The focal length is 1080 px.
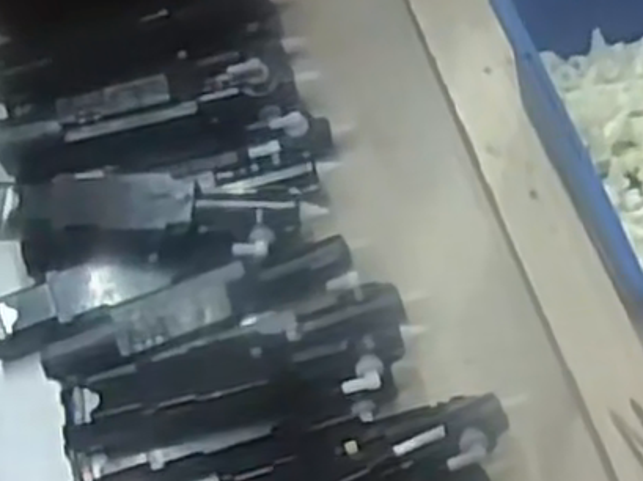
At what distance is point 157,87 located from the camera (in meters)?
0.429

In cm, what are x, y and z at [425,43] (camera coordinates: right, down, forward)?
(4.6, -8.6, 47.3)

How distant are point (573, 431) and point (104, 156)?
21.1 centimetres

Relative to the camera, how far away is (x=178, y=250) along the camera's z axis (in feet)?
1.358

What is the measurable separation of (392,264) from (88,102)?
13.6 centimetres

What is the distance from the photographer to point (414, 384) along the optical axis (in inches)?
16.23

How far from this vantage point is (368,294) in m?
0.407

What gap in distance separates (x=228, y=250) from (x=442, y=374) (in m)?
0.095

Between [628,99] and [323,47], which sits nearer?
[628,99]

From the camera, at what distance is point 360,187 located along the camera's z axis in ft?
1.487

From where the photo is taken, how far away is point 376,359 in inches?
14.82

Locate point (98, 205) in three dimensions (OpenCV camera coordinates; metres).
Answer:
(-0.084, -0.013, 0.411)

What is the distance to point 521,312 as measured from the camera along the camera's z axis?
1.376ft

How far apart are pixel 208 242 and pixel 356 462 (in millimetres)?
106

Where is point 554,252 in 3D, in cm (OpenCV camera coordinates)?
(9.2, 0.5, 42.4)

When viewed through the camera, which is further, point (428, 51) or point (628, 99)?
point (428, 51)

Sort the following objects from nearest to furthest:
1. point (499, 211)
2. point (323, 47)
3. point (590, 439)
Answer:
point (590, 439) < point (499, 211) < point (323, 47)

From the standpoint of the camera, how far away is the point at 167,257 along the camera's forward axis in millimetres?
414

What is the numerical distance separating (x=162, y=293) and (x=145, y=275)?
0.010 m

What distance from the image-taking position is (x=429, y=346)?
1.374 ft

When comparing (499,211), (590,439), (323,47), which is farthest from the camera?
(323,47)
